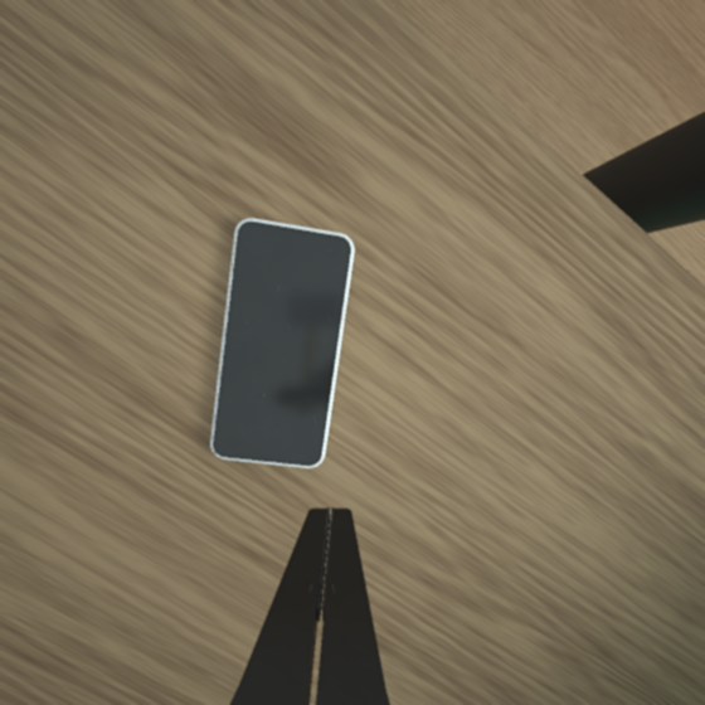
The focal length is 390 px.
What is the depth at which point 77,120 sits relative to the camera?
0.227 m

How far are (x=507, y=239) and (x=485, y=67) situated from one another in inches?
39.36

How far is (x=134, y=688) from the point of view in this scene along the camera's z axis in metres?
0.266

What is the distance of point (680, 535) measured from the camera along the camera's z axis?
0.967 ft

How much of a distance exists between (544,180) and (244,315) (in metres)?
0.215

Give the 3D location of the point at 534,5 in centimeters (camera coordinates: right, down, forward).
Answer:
(46.0, -87.7, 97.7)

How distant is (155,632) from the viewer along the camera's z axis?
0.264 metres

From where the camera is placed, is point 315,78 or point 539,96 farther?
point 539,96

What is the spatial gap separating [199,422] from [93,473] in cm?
7.5

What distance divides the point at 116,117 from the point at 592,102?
121.8 centimetres

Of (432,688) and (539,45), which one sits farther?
(539,45)

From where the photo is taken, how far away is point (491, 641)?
28.9cm

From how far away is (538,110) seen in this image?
1.005 m

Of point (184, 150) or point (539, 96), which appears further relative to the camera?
point (539, 96)

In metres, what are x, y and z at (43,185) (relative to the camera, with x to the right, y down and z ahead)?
(-0.183, -0.099, 0.228)

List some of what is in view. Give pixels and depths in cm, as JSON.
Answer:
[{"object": "phone", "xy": [281, 343], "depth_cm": 24.3}]

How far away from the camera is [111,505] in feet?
0.827

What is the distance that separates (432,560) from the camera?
0.278 m
